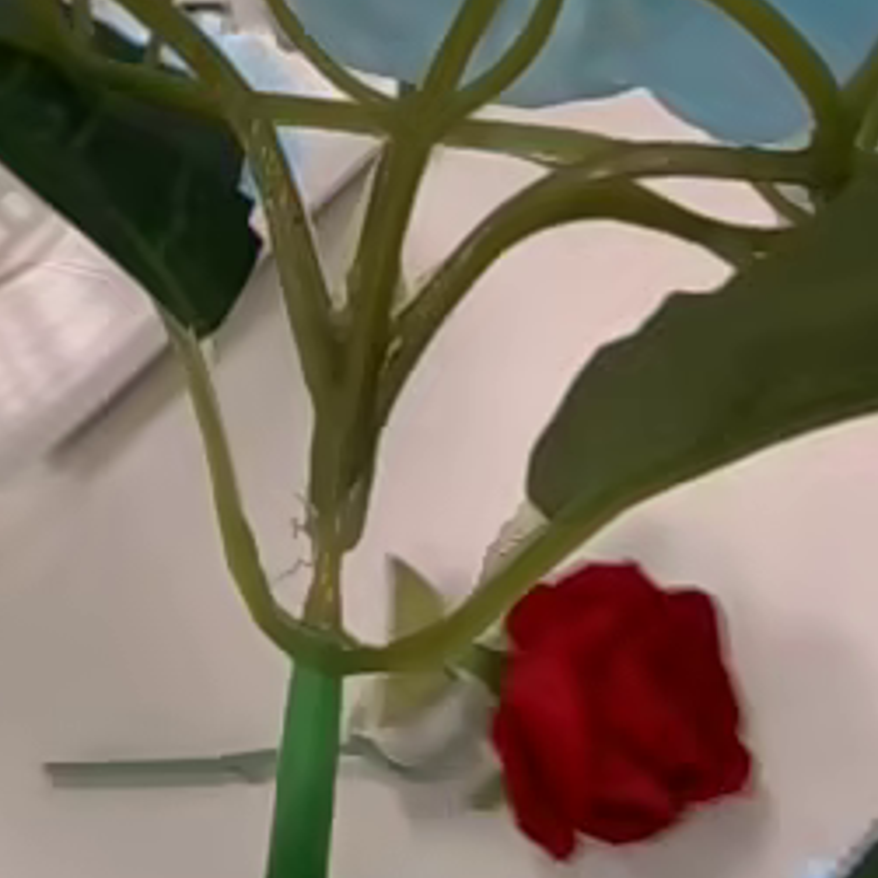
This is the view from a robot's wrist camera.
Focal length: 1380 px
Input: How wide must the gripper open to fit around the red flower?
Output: Around 7.6 cm.
